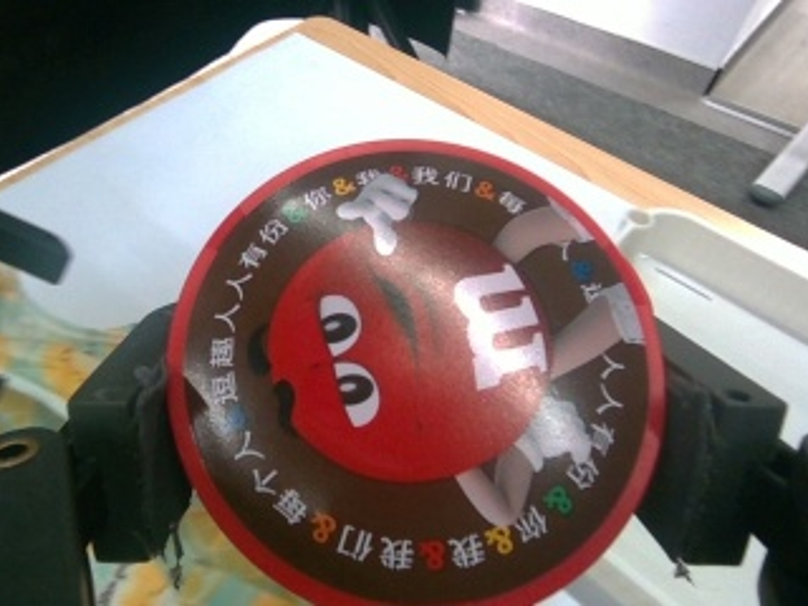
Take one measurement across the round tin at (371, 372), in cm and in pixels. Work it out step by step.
Actual span: about 6.8 cm
Endpoints: (170, 372), (660, 372)
Apparent span = 660 - 170 = 490 px
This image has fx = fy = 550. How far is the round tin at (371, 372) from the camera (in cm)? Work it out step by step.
Distance = focal length * actual span / apparent span = 550 * 6.8 / 490 = 7.6 cm
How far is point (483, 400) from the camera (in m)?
0.075
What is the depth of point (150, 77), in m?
1.273
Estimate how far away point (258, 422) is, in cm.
7.5
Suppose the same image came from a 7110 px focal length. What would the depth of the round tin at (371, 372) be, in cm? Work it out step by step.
Distance = focal length * actual span / apparent span = 7110 * 6.8 / 490 = 98.7 cm
